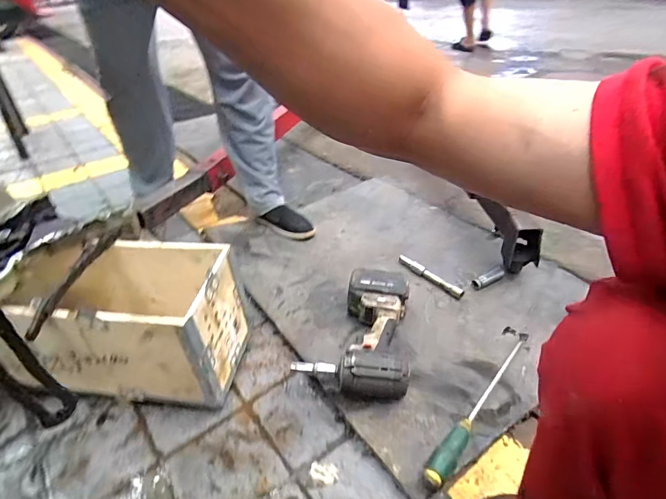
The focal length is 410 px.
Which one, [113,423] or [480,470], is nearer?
[480,470]

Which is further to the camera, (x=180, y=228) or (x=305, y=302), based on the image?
(x=180, y=228)

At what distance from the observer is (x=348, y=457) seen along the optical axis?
0.63 meters

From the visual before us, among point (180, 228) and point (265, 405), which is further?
point (180, 228)

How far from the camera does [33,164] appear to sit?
1.70 meters

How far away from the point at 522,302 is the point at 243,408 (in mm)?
619

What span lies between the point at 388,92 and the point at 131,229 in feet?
2.19

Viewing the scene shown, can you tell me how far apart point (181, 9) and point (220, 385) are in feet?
1.96

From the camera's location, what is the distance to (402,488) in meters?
0.58

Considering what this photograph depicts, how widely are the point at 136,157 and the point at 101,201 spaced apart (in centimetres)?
29.6

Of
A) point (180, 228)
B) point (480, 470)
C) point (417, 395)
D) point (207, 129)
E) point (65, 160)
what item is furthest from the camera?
point (207, 129)

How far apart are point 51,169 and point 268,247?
1.18 meters

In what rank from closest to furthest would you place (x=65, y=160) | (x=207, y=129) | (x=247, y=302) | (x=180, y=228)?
(x=247, y=302) < (x=180, y=228) < (x=65, y=160) < (x=207, y=129)

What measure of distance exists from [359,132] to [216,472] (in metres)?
0.57

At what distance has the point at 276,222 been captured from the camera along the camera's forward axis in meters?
1.15

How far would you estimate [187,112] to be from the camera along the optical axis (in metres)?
2.38

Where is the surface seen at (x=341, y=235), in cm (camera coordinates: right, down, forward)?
(2.3, -3.9, 113.6)

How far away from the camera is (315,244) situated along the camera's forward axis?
110.5 cm

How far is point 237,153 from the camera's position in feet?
3.69

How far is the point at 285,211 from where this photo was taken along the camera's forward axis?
3.808 ft

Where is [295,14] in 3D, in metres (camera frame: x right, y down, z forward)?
(-0.023, -0.140, 0.241)

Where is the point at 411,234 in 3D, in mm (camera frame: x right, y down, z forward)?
(216, -42, 1112)

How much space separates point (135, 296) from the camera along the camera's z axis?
0.81m
